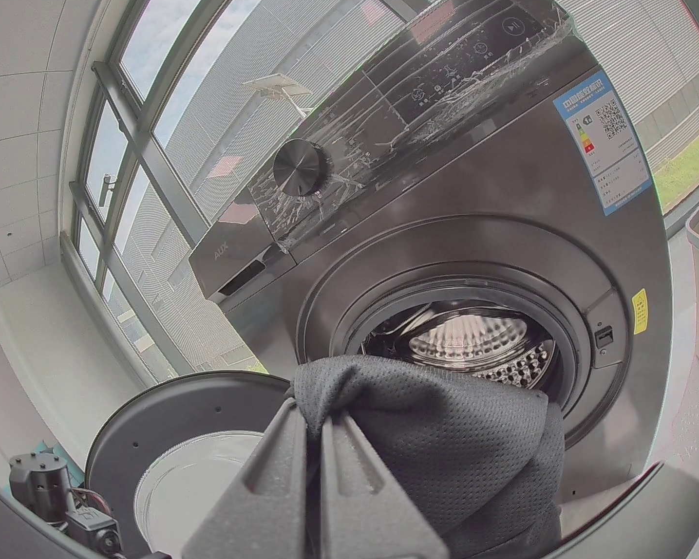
pixel (293, 76) range from camera (cm)	85.1
measured depth of pixel (443, 201) (cm)	22.0
camera range to pixel (190, 433) (cm)	26.8
farther from camera (pixel (452, 183) vs pixel (80, 211))	pixel (80, 211)
pixel (113, 219) → pixel (190, 433) length (cm)	251.4
which farther pixel (113, 219) or pixel (121, 307)	pixel (121, 307)
dist pixel (443, 201) to pixel (80, 211) (cm)	335.8
